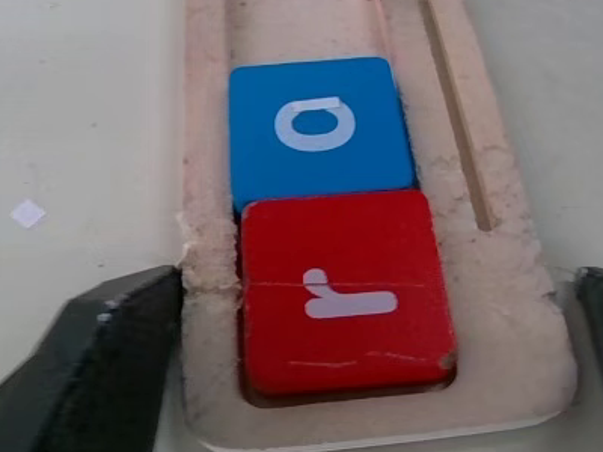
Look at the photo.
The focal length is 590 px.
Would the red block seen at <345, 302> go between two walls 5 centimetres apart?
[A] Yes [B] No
[A]
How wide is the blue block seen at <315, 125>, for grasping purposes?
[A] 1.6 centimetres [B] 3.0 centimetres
[B]
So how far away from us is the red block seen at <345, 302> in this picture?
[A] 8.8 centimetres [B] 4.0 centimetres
[A]
